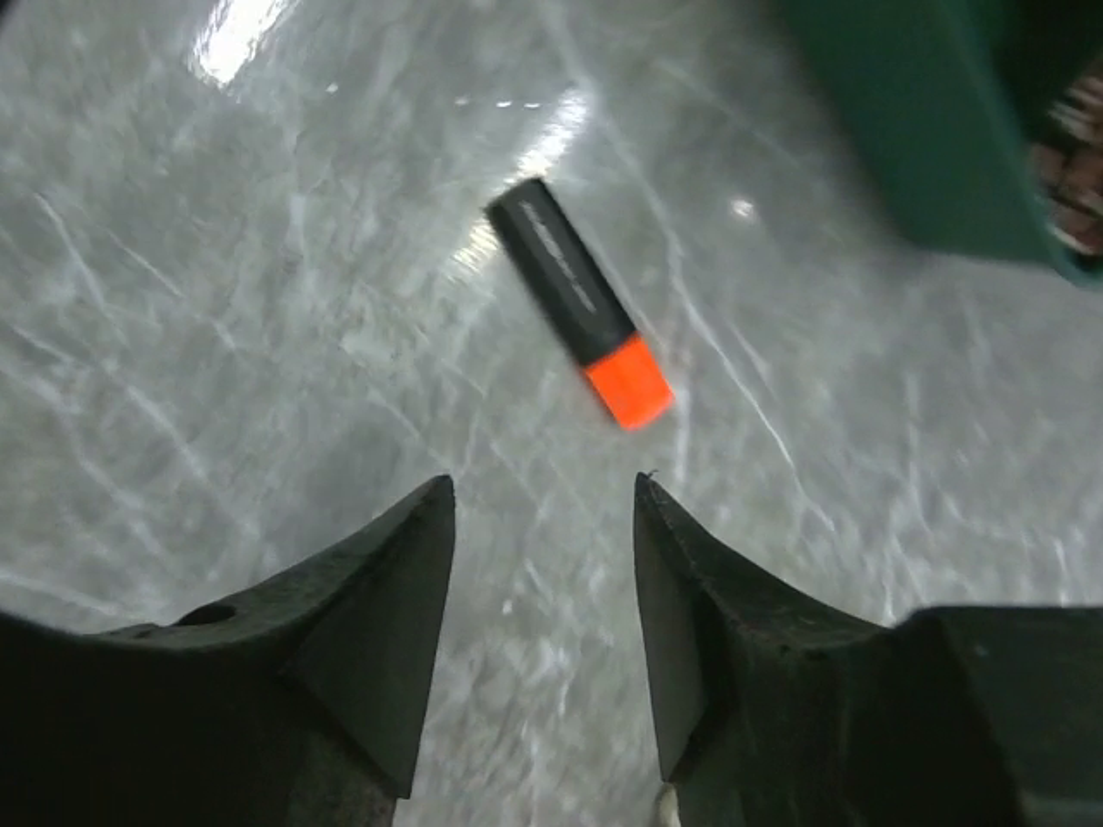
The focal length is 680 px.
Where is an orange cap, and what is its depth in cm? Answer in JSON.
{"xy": [629, 383], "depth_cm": 27.6}
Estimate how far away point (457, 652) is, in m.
0.302
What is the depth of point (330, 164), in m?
0.236
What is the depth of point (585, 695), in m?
0.330
